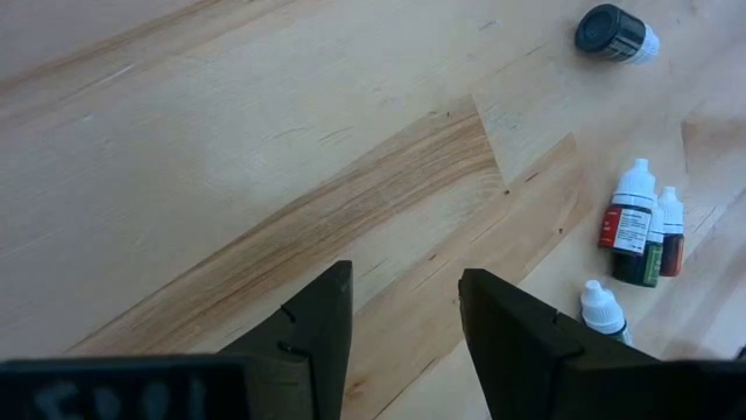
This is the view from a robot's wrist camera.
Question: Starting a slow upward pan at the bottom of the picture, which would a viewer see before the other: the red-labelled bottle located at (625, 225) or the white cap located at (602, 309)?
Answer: the white cap

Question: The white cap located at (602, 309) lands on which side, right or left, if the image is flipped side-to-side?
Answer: left

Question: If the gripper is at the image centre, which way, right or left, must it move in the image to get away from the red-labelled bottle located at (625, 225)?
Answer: left

